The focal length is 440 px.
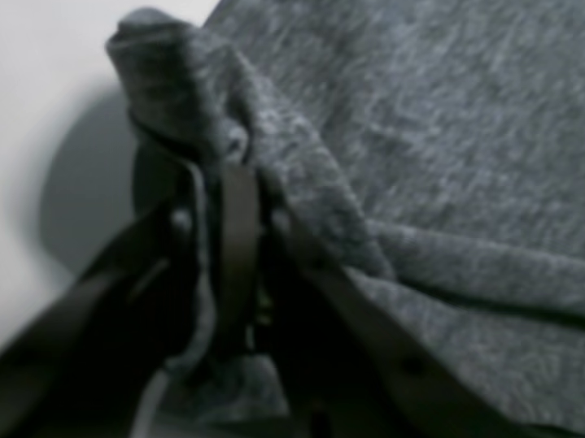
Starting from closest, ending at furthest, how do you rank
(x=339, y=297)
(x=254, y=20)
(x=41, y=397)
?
(x=41, y=397), (x=339, y=297), (x=254, y=20)

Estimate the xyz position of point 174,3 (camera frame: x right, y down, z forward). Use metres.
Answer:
(-0.043, -0.078, 0.156)

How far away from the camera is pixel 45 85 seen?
0.444 feet

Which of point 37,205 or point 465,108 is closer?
point 37,205

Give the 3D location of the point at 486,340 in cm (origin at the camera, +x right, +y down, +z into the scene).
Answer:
(7.0, 4.5, 17.8)

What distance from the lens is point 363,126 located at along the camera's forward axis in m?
0.180

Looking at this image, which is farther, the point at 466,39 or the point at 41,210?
the point at 466,39

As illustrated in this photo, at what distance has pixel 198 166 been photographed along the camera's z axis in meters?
0.108

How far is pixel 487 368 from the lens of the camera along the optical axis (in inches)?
6.87

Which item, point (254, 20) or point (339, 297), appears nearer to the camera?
point (339, 297)

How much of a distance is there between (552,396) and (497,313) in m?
0.037

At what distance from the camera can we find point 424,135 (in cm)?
19.0

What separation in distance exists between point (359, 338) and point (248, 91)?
74 millimetres

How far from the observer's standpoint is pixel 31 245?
0.425 ft

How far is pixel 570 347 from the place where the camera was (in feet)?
0.630

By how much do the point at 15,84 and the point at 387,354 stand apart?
13.7 cm

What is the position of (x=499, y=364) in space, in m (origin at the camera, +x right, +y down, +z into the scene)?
(0.074, 0.054, 0.177)

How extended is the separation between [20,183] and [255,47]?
97 millimetres

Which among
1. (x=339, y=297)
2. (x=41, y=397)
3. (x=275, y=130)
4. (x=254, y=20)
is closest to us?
(x=41, y=397)

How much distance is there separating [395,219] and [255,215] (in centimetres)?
8.5

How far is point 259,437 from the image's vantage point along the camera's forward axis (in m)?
0.149

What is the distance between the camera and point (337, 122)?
17.6cm

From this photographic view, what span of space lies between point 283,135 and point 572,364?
0.492 feet
